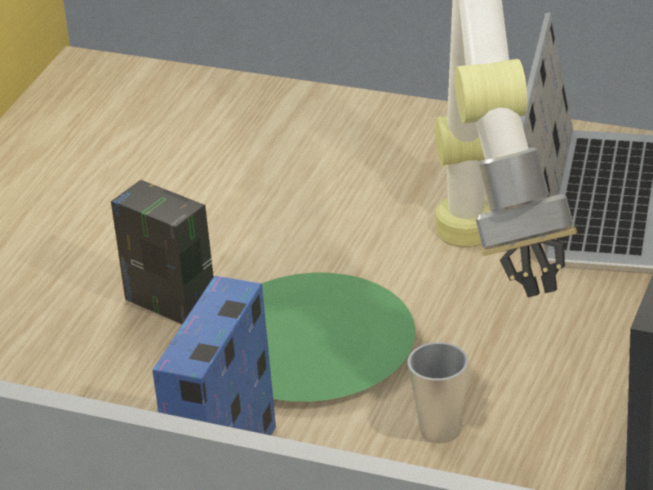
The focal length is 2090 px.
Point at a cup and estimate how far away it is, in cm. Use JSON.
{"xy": [438, 389], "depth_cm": 235.5}
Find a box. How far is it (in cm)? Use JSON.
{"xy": [220, 361], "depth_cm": 224.4}
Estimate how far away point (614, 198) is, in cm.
276.9
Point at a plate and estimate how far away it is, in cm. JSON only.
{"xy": [333, 335], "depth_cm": 258.2}
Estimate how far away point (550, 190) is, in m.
2.72
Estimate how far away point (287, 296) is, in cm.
264.2
